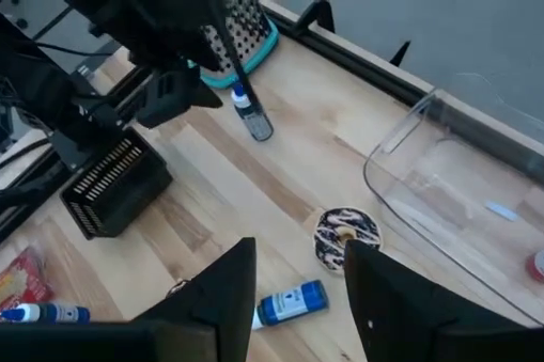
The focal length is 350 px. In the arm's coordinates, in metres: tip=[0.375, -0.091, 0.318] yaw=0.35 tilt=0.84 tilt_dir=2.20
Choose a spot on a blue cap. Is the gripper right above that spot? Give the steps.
Blue cap: pixel (238, 90)
Going straight down, the gripper lands at: (361, 328)
Gap right in the image ≈ -0.118 m
Gap up in the image ≈ 0.283 m
Image right, in the arm's axes = (cos(yaw), sin(yaw)) = (cos(0.35), sin(0.35)) = (0.939, 0.343)
Image up, in the arm's axes = (-sin(yaw), cos(yaw)) = (-0.343, 0.939)
Move = gap right × image right + gap up × image up = -0.118 × (0.939, 0.343) + 0.283 × (-0.343, 0.939) = (-0.208, 0.225) m
New position = tip + move = (0.375, -0.091) + (-0.208, 0.225) = (0.167, 0.134) m
Length of the move = √((-0.208)² + 0.225²) = 0.306 m
Lined up (within 0.02 m)? 0.306 ≥ 0.02, so no
